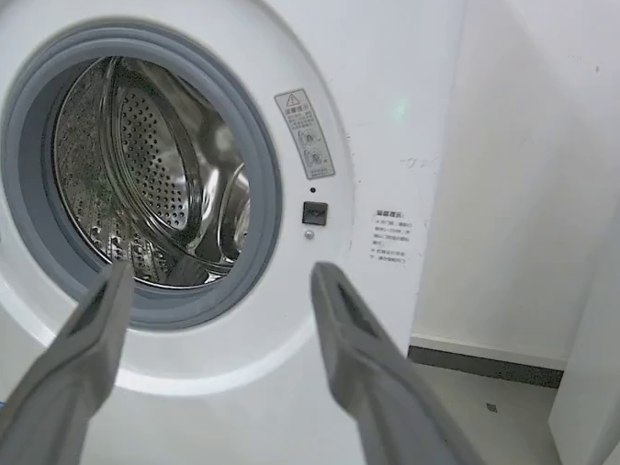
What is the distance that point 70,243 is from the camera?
55.8 cm

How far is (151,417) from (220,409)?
0.10 meters

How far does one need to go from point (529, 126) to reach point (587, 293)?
0.33 metres

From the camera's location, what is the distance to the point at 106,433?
558 millimetres

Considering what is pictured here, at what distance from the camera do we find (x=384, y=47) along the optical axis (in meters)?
0.36

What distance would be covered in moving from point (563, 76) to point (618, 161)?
16.7cm

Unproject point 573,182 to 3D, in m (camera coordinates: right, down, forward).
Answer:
(0.435, -0.083, 0.860)

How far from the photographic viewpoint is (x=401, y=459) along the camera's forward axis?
0.218ft

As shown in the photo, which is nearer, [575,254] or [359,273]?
[359,273]

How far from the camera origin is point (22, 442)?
58 mm

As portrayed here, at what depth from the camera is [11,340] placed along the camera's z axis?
535 millimetres

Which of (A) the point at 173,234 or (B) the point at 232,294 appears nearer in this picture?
(B) the point at 232,294

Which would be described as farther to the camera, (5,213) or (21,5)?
(5,213)

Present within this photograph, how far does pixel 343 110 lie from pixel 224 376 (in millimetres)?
318

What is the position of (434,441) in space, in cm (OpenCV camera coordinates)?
(1.7, 3.0, 6.8)

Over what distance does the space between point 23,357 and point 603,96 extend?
0.96m

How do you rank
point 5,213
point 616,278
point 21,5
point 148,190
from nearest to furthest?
point 21,5
point 5,213
point 616,278
point 148,190

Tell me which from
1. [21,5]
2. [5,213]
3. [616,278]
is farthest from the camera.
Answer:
[616,278]

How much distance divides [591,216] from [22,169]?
90.0 centimetres

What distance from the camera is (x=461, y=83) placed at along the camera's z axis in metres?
0.83

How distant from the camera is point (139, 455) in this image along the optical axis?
0.56 meters

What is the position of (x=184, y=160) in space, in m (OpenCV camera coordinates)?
(-0.237, -0.139, 0.832)

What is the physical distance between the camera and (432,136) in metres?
0.38
